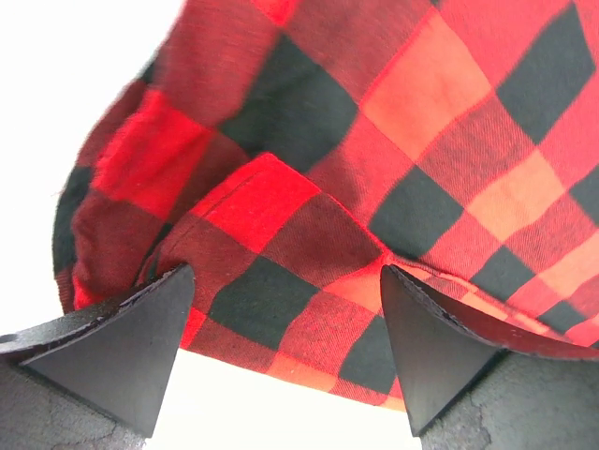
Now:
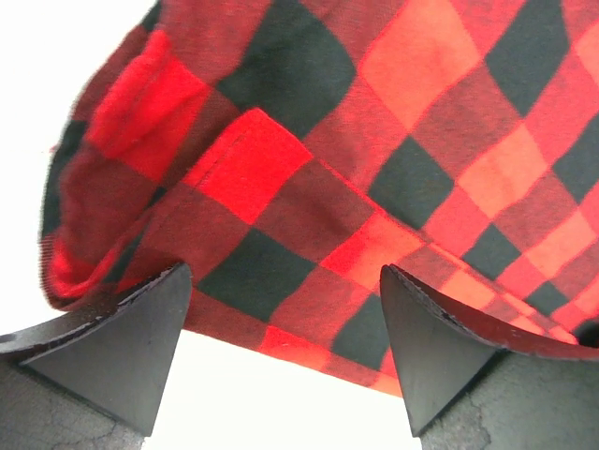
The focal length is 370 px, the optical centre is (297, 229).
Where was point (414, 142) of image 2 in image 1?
[420, 171]
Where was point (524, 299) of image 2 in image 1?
[537, 318]
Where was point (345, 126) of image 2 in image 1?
[348, 160]
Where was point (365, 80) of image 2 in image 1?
[368, 117]
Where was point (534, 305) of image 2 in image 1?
[549, 323]
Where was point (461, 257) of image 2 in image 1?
[470, 279]
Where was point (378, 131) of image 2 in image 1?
[382, 164]
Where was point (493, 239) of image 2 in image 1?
[505, 261]
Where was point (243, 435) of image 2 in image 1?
[252, 440]
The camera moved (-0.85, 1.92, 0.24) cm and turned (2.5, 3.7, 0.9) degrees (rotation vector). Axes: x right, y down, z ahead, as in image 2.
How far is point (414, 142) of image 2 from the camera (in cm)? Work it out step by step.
In image 1: (420, 171)
Lens distortion: small
Without the rotation = (420, 171) rotated by (-2.5, -3.7, -0.9) degrees = (393, 187)
Parallax in y = 187 - 142 = 45 px
Pixels from centre = 187 - 229 = -42 px
Depth = (focal length * move down - pixels from centre * move ahead) / parallax = (370 * 1.92 - (-42) * 0.24) / 45 = (710.4 - (-10.08)) / 45 = 720.48 / 45 = 16.0 cm
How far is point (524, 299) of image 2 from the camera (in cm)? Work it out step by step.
In image 1: (537, 318)
Lens distortion: small
Without the rotation = (537, 318) rotated by (-2.5, -3.7, -0.9) degrees = (508, 328)
Parallax in y = 328 - 299 = 29 px
Pixels from centre = 328 - 229 = 99 px
Depth = (focal length * move down - pixels from centre * move ahead) / parallax = (370 * 1.92 - 99 * 0.24) / 29 = (710.4 - 23.76) / 29 = 686.64 / 29 = 23.7 cm
